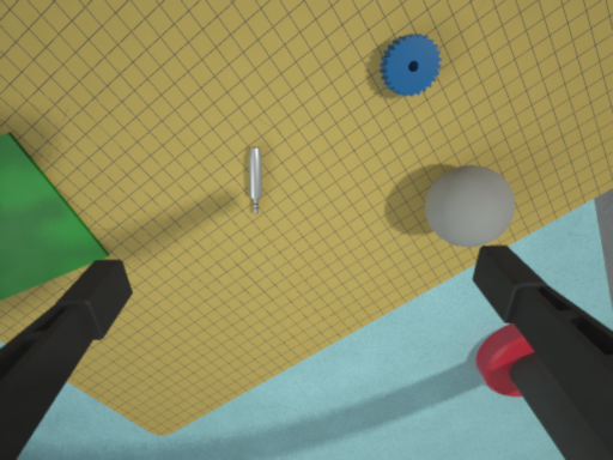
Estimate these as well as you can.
Query: Find the depth of the ball at pixel (469,206).
(A) 216 millimeters
(B) 103 millimeters
Result: A
Query: What's the distance to the tile at pixel (37,225) from the camera position?
(A) 257 millimeters
(B) 550 millimeters
Result: A
Query: Compute the depth of the gear at pixel (418,67) in camera coordinates.
(A) 122 millimeters
(B) 211 millimeters
Result: B
Query: Compare the depth of the spot at (134,296) and the plug at pixel (255,176). Which is farther?
(A) the spot at (134,296)
(B) the plug at pixel (255,176)
Result: A
Query: How far are the gear at pixel (418,67) and the tile at pixel (37,225) from each other?
(A) 578 millimeters
(B) 288 millimeters
Result: B
